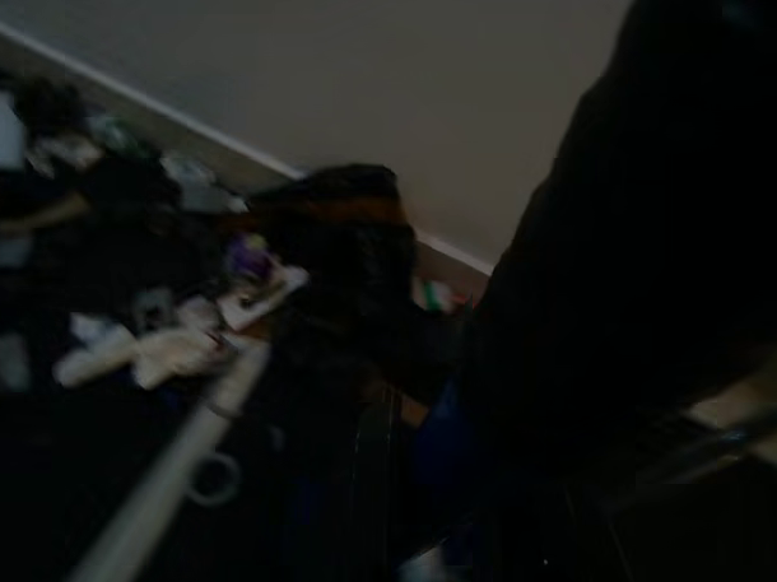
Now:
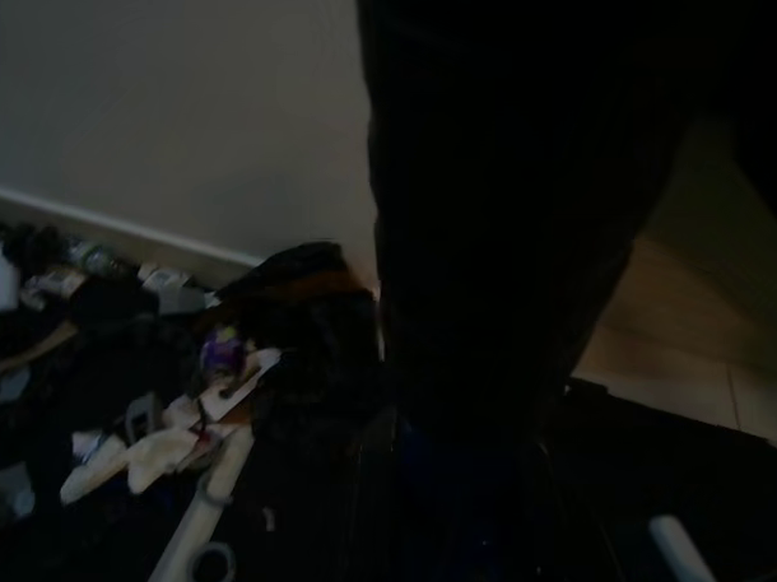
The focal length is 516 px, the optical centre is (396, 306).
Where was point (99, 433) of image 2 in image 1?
[105, 319]
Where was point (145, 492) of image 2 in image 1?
[154, 389]
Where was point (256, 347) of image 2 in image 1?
[281, 262]
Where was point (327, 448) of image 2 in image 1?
[348, 379]
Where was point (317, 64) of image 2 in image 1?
out of view
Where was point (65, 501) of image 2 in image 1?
[63, 382]
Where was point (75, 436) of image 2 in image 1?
[76, 315]
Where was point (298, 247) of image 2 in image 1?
[347, 166]
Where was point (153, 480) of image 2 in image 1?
[163, 379]
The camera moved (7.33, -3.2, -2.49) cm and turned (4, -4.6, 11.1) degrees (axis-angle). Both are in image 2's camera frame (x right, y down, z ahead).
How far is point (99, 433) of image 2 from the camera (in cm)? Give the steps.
In image 1: (105, 319)
Lens distortion: small
Corrected for the turn = (105, 319) rotated by (-4, 4.6, -11.1) degrees = (166, 404)
Disparity in x = 166 - 99 = 67 px
Pixels from centre = 166 - 396 = -230 px
Depth = (focal length * move right - pixels from centre * move ahead) / disparity = (516 * 7.33 - (-230) * (-2.49)) / 67 = (3782.28 - 572.7) / 67 = 3209.58 / 67 = 47.9 cm
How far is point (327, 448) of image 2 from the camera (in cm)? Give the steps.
In image 1: (348, 379)
Lens distortion: small
Corrected for the turn = (348, 379) rotated by (-4, 4.6, -11.1) degrees = (408, 420)
Disparity in x = 408 - 327 = 81 px
Pixels from centre = 408 - 396 = 12 px
Depth = (focal length * move right - pixels from centre * move ahead) / disparity = (516 * 7.33 - 12 * (-2.49)) / 81 = (3782.28 - (-29.88)) / 81 = 3812.16 / 81 = 47.1 cm
